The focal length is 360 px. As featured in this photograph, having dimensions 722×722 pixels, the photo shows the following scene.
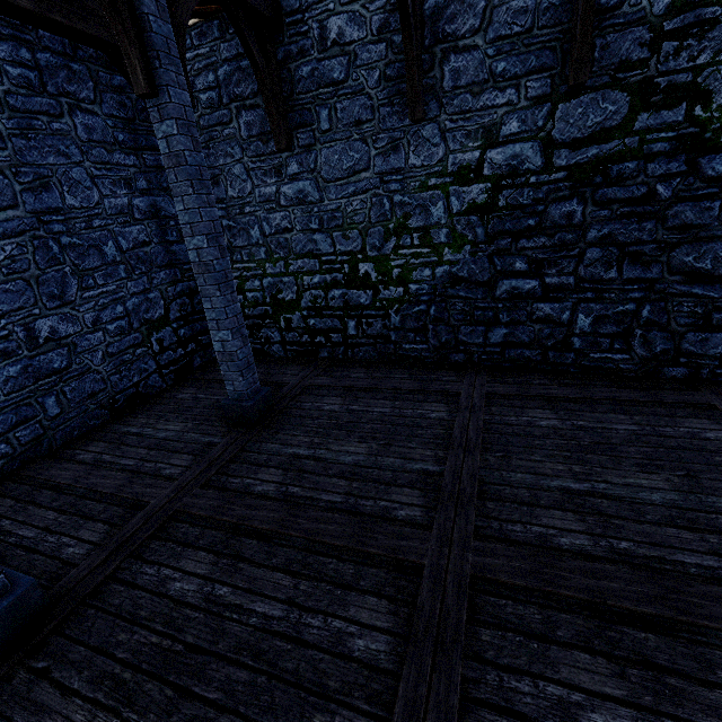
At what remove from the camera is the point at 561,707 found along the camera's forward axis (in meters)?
2.01

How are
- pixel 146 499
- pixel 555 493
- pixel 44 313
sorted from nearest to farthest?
pixel 555 493 → pixel 146 499 → pixel 44 313

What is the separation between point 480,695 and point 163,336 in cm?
720

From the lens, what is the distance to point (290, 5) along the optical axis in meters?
5.39

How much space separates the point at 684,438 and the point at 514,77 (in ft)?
16.3

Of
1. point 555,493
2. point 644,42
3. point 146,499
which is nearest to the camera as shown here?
point 555,493

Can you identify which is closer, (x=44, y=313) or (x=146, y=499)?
(x=146, y=499)

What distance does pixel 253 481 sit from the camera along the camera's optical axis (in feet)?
13.6

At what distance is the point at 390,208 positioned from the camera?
6.02 m

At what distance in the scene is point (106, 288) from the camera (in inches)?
239

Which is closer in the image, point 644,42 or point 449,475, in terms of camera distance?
point 449,475

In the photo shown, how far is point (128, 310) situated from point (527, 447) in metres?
6.73

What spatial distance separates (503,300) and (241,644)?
17.9 feet

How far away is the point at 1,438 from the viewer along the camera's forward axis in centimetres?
481

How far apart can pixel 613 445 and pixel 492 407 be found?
1.43 metres

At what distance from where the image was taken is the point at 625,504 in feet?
10.6

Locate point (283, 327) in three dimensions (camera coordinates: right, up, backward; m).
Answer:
(-1.64, 0.71, -7.68)

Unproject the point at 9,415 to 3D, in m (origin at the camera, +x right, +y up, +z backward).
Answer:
(-4.76, -0.74, -4.89)

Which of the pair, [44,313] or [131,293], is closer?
[44,313]

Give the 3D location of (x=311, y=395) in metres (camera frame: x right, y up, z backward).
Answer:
(-0.82, -0.58, -6.06)

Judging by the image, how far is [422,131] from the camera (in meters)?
5.45

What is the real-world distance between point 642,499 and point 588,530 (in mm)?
695

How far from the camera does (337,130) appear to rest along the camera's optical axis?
584 cm
